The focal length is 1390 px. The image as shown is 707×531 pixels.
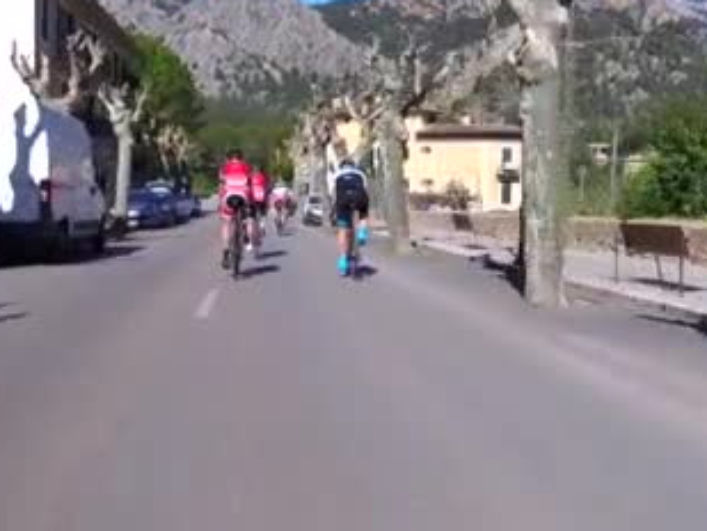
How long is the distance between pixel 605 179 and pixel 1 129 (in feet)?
80.8

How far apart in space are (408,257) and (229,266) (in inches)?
344

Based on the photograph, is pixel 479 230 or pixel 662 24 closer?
pixel 479 230

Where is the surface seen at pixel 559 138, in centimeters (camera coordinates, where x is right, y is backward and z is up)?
(255, -1748, 158)

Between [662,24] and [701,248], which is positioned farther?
[662,24]

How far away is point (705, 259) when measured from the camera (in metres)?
24.8

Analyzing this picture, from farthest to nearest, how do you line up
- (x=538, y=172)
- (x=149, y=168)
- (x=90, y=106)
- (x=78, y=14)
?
1. (x=149, y=168)
2. (x=78, y=14)
3. (x=90, y=106)
4. (x=538, y=172)

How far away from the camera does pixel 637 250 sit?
2020 centimetres

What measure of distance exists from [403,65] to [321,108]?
1229 inches

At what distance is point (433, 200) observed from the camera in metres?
72.9

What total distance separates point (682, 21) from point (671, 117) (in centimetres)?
3699

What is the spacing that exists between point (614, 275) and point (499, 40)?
30.3ft

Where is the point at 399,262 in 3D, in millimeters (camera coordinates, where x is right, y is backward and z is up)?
(888, -27256, 67)

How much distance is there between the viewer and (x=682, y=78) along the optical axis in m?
68.7

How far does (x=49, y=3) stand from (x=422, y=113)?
1524 centimetres

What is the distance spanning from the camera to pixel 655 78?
2575 inches

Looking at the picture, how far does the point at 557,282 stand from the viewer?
56.9 feet

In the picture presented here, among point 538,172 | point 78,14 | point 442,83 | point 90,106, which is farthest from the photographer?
point 78,14

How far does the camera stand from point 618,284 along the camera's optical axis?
2031 cm

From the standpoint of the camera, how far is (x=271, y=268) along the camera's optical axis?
2312cm

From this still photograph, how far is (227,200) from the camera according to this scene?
19.6 m

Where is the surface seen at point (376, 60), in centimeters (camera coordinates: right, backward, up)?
(71, -4369, 642)

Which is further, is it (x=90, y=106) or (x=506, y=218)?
(x=90, y=106)
